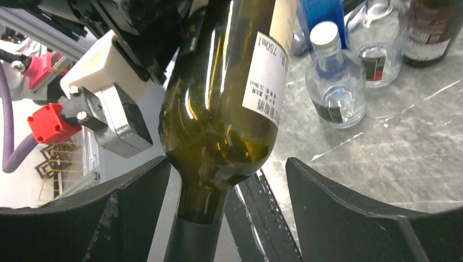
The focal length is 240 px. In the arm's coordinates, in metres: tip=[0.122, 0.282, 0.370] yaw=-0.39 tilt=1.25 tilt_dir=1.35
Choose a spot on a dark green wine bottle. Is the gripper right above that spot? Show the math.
Dark green wine bottle: pixel (219, 117)
Spot straight below the gripper: (226, 159)
Offset right in the picture ~ 0.014 m, ignoring height (the point only appears left of the landing spot because of the viewpoint)
Offset up in the picture ~ 0.013 m
Picture right, in the arm's axes = (cos(yaw), sin(yaw)) = (cos(-0.39), sin(-0.39)) = (0.925, -0.380)
Picture up, in the arm's axes = (-sin(yaw), cos(yaw)) = (0.380, 0.925)
Move = offset right * picture right + offset up * picture up = 0.014 * (0.925, -0.380) + 0.013 * (0.380, 0.925) = (0.018, 0.007) m
Goal = tip + move = (0.122, 0.282) + (0.018, 0.007) = (0.140, 0.289) m
Distance to move = sqrt(0.018**2 + 0.007**2) = 0.019 m
Lined up (within 0.02 m)? 0.019 < 0.02, so yes
